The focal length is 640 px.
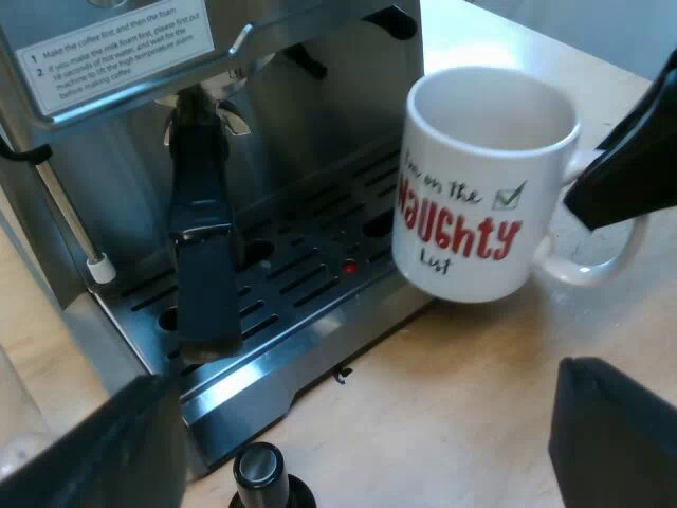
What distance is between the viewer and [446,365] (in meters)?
0.429

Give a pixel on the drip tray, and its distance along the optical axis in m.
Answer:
[286, 277], 0.410 m

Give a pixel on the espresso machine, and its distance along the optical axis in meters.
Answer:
(318, 128), 0.460 meters

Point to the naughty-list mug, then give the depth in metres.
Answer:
[467,202], 0.292 metres

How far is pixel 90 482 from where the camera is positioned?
0.267 feet

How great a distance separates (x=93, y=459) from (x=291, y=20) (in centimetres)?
22.0

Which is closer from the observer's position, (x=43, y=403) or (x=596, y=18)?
(x=43, y=403)

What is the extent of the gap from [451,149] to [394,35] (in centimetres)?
13.5

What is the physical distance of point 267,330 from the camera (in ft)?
1.253

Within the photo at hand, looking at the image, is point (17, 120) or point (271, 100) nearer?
point (17, 120)

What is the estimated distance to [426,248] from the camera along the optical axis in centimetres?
32.5

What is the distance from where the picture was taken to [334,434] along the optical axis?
15.57 inches

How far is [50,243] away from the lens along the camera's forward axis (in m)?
0.378

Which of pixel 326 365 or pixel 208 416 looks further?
pixel 326 365

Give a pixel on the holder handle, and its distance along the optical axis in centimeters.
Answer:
[203, 254], 23.1 centimeters

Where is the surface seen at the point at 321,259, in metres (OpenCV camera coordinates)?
(-0.017, -0.007, 0.422)

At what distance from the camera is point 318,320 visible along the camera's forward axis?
389mm

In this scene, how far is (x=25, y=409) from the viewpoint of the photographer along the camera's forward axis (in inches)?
13.85

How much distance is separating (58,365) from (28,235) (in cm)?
10.8

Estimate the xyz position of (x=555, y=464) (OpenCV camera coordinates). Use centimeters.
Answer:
(3.9, 3.6, 12.1)

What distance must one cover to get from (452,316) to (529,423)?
0.307 ft
